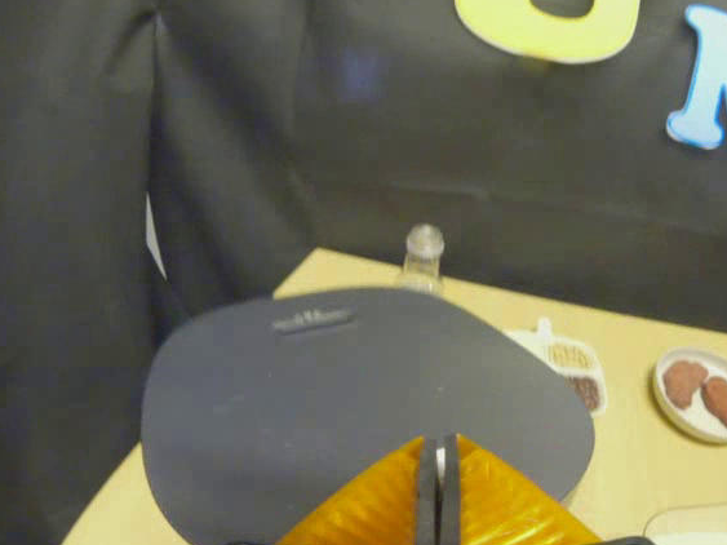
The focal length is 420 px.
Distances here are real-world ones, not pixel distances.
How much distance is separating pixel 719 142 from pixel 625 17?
30.3 centimetres

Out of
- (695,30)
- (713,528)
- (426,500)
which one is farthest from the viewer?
(695,30)

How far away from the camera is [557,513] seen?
0.083m

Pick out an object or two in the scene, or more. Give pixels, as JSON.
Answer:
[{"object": "dark grey rice cooker lid", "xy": [337, 394]}]

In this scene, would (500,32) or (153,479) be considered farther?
(500,32)

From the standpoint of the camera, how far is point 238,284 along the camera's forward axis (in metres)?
0.876

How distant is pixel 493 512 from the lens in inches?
3.56

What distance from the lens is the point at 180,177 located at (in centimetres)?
74.6

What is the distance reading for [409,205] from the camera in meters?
0.720

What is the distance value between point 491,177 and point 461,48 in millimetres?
255

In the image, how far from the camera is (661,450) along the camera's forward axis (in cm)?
38.5

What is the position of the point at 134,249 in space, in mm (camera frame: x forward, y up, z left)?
(741, 47, 466)

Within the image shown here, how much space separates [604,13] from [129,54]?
32.45 inches

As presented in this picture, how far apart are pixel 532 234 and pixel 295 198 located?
44.9 cm

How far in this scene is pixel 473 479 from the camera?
0.110 metres

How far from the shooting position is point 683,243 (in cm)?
59.9

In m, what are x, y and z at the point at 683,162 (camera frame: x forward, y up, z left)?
(0.528, 0.221, -0.542)

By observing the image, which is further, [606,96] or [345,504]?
[606,96]
